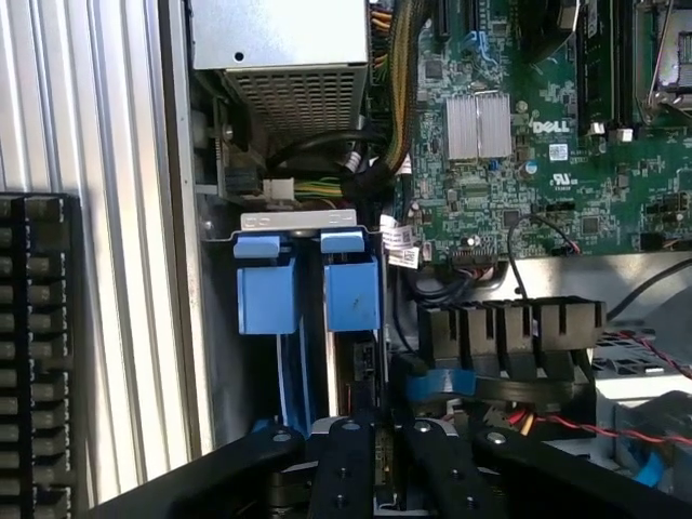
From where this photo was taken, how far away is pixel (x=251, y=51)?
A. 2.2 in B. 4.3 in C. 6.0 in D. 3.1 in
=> C
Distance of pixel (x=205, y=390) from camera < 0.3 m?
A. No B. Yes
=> B
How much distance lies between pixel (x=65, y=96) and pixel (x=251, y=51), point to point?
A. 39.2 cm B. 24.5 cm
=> B
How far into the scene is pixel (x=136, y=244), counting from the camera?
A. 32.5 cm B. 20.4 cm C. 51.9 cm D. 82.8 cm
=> A
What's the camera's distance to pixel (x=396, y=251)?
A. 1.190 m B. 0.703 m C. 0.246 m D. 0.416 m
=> C
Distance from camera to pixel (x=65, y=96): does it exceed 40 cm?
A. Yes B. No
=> B
